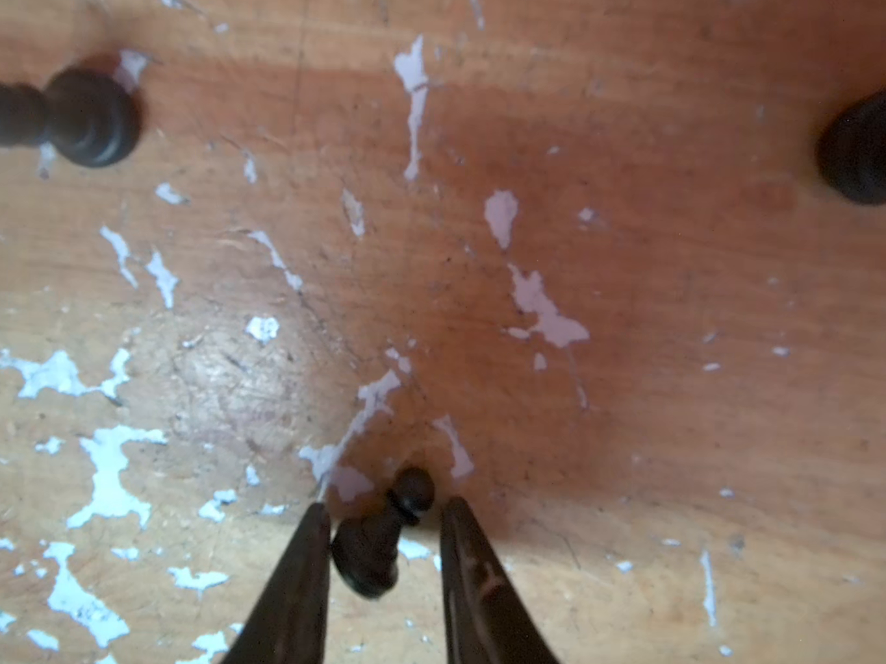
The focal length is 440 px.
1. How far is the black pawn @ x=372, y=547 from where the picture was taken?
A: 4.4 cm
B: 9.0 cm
B
